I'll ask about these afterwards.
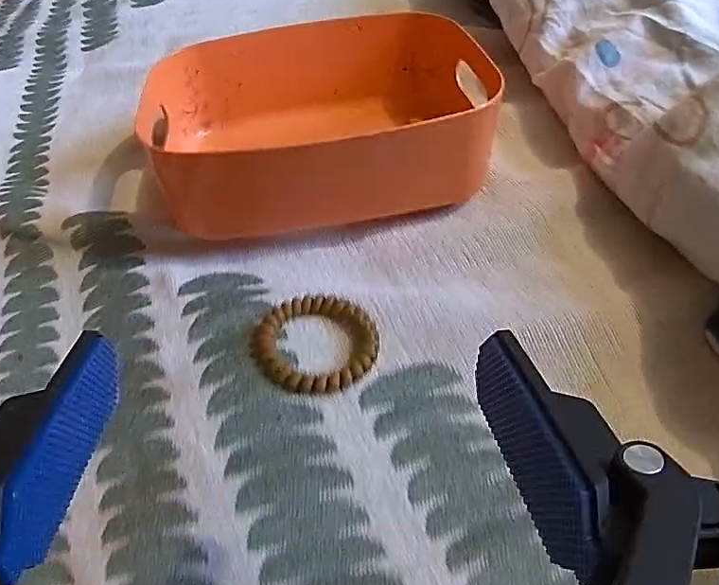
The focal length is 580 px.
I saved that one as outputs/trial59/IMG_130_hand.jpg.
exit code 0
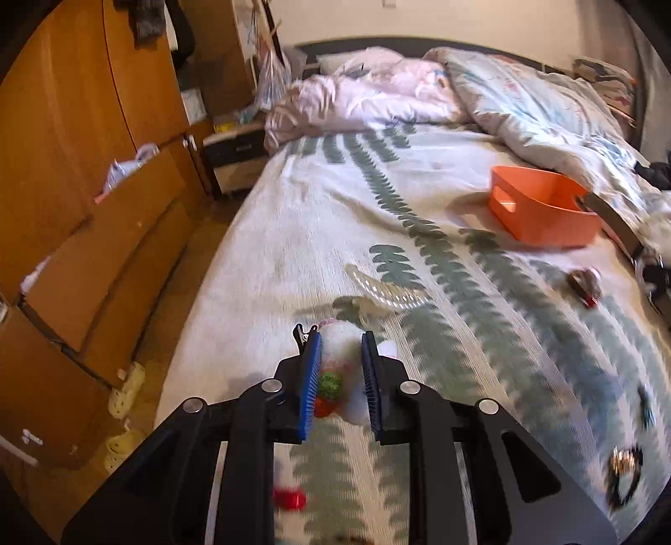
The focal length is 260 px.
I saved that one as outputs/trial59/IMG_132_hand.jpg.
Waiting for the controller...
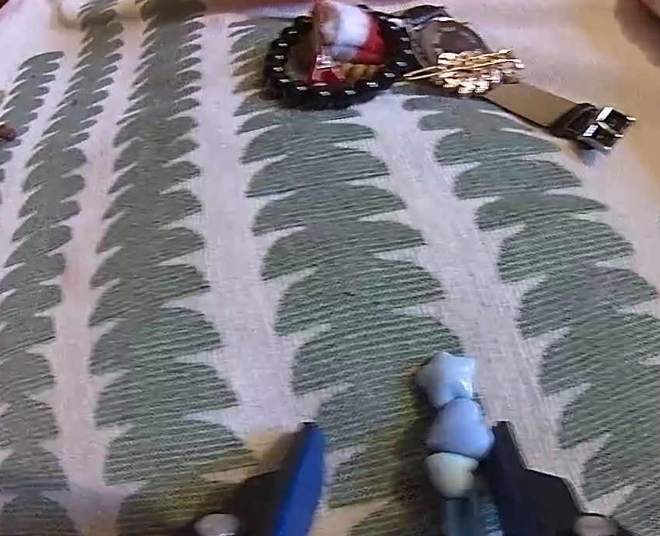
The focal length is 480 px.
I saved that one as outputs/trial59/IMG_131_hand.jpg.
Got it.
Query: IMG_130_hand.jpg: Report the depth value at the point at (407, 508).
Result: Roughly 218 millimeters.
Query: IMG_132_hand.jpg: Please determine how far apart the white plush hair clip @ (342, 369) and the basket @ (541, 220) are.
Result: 296 millimeters
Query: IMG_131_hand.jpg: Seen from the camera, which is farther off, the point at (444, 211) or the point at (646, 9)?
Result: The point at (646, 9) is further.
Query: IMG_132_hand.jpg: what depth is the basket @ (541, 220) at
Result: About 238 millimeters from the camera.
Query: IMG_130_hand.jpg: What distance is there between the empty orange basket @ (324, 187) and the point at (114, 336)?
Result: They're about 137 millimeters apart.
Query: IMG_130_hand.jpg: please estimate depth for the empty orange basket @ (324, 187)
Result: The empty orange basket @ (324, 187) sits about 289 millimeters away.
